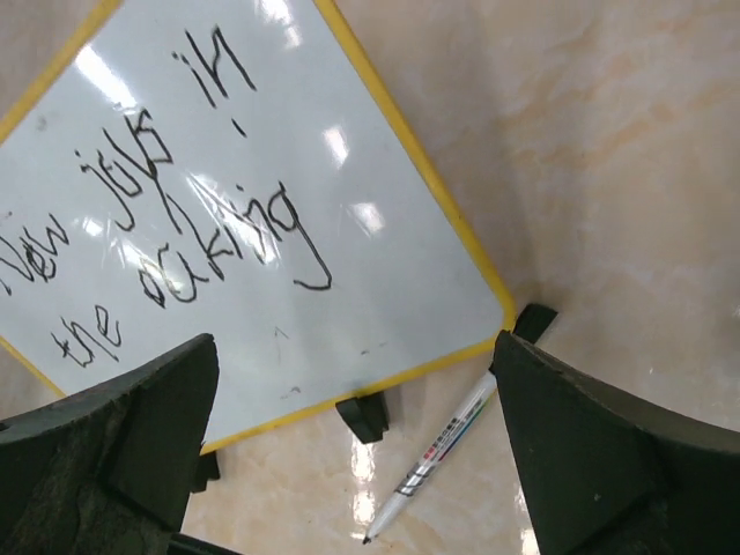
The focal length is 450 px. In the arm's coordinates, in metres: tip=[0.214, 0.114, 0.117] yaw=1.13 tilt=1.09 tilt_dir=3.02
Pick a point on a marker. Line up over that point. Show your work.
Marker: pixel (479, 396)
Going straight down, the gripper lands at: (447, 342)
Offset right in the picture ≈ 0.006 m
Offset up in the picture ≈ -0.028 m
Picture right, in the arm's axes = (cos(yaw), sin(yaw)) = (cos(1.13), sin(1.13)) = (0.427, 0.904)
Picture up, in the arm's axes = (-sin(yaw), cos(yaw)) = (-0.904, 0.427)
Move = offset right * picture right + offset up * picture up = 0.006 * (0.427, 0.904) + (-0.028) * (-0.904, 0.427) = (0.028, -0.007) m
Target = tip + move = (0.214, 0.114) + (0.028, -0.007) = (0.242, 0.107) m
Length of the move = sqrt(0.028^2 + (-0.007)^2) = 0.029 m
Lined up to begin with (within 0.02 m)? 0.029 >= 0.02, so no
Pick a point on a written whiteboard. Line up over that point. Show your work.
Written whiteboard: pixel (216, 174)
Going straight down, the gripper lands at: (447, 342)
Offset right in the picture ≈ -0.076 m
Offset up in the picture ≈ 0.072 m
Picture right, in the arm's axes = (cos(yaw), sin(yaw)) = (cos(1.13), sin(1.13)) = (0.427, 0.904)
Picture up, in the arm's axes = (-sin(yaw), cos(yaw)) = (-0.904, 0.427)
Move = offset right * picture right + offset up * picture up = -0.076 * (0.427, 0.904) + 0.072 * (-0.904, 0.427) = (-0.098, -0.038) m
Target = tip + move = (0.214, 0.114) + (-0.098, -0.038) = (0.116, 0.076) m
Length of the move = sqrt((-0.098)^2 + (-0.038)^2) = 0.105 m
Lined up to begin with (within 0.02 m)? 0.105 >= 0.02, so no
